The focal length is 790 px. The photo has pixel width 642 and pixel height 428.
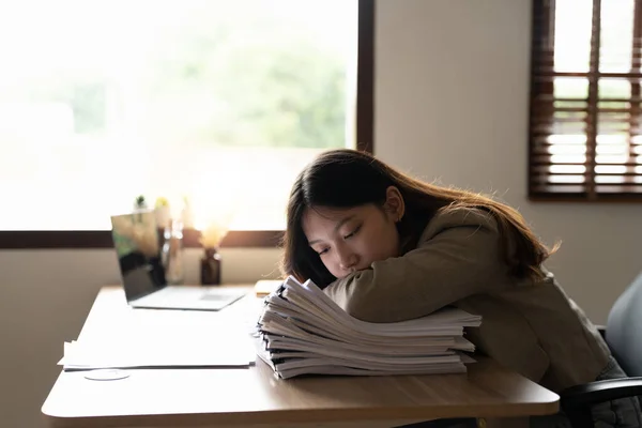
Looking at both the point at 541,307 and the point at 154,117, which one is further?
the point at 154,117

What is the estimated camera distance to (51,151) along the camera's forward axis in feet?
8.64

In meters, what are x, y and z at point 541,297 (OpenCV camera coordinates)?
(0.41, 0.16, 1.47)

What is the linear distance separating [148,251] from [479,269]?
48.5 inches

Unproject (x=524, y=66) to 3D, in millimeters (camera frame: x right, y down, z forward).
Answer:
(664, -479, 2557)

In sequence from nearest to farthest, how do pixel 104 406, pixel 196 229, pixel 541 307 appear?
1. pixel 104 406
2. pixel 541 307
3. pixel 196 229

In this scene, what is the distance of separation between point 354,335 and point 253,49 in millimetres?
1645

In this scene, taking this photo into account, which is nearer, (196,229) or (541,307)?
(541,307)

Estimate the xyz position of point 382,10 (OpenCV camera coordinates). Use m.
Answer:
(0.20, -0.65, 2.50)

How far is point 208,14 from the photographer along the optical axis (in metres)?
2.66

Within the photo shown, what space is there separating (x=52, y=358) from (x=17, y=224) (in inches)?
18.2

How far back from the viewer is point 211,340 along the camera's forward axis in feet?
5.02

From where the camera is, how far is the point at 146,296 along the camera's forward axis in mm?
2178

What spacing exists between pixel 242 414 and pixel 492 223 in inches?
25.1

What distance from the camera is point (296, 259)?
1.70m

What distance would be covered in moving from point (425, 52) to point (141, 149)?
100cm

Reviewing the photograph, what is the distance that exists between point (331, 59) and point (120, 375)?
5.61 feet

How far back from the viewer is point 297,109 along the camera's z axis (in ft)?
8.93

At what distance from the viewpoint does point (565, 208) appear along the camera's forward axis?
2.60 meters

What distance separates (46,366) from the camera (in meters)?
2.48

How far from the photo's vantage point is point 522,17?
8.35ft

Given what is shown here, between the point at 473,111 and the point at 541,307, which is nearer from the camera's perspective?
the point at 541,307

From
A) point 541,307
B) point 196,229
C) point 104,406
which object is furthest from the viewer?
point 196,229
